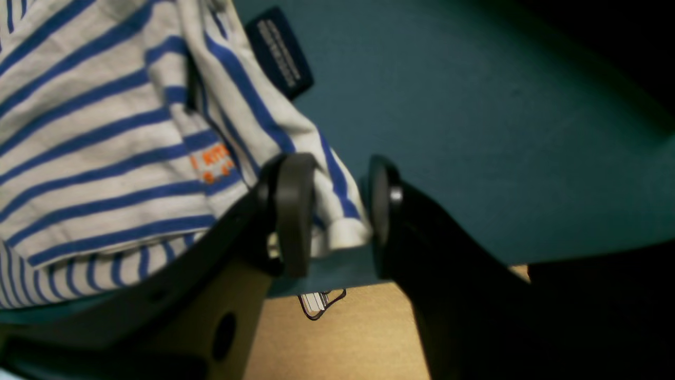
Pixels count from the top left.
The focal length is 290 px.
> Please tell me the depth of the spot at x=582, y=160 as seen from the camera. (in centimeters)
That's 11.2 cm.
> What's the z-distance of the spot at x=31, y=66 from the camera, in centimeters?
Somewhere near 13.0 cm.
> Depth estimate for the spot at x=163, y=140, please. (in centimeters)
It's about 13.0 cm away.
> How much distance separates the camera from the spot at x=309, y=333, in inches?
Approximately 42.3 in.
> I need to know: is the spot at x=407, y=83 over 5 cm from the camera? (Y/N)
Y.
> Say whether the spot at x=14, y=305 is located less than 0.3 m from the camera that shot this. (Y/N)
Y.
